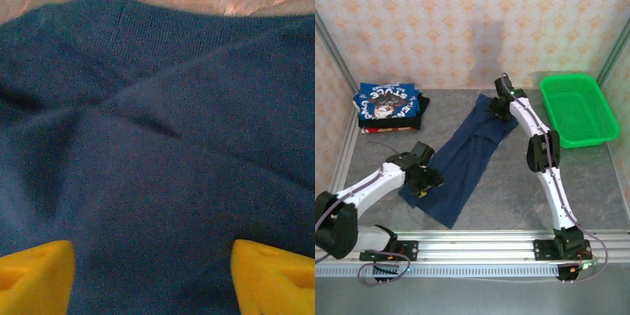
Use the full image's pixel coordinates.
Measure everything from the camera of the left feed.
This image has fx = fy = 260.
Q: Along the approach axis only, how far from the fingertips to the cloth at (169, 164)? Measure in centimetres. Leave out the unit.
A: 1.5
